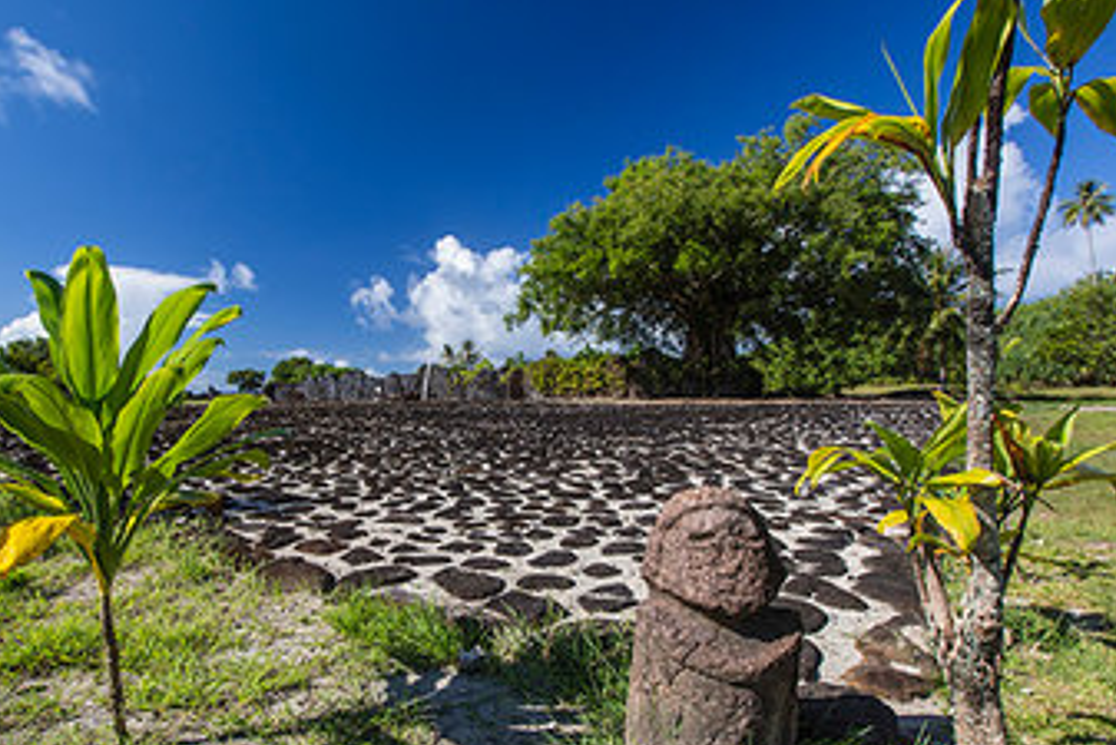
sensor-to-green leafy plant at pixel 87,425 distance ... 1.68 meters.
